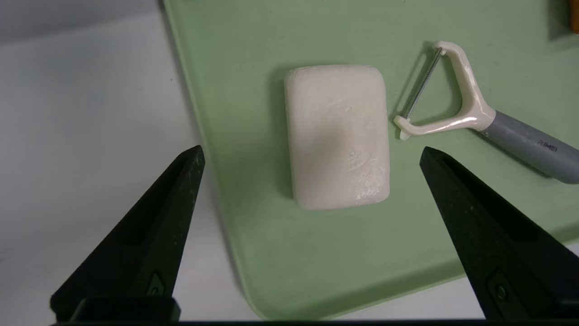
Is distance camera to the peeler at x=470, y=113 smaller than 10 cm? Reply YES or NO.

NO.

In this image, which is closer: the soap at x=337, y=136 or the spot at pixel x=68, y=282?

The spot at pixel x=68, y=282, by the look of it.

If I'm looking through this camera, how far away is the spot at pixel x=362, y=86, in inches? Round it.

Looks like 7 in.

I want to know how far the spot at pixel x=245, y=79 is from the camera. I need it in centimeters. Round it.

It's about 19 cm away.

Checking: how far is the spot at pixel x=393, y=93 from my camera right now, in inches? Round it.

The spot at pixel x=393, y=93 sits about 8 in away.

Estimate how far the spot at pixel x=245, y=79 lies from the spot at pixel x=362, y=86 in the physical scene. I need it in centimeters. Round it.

~8 cm

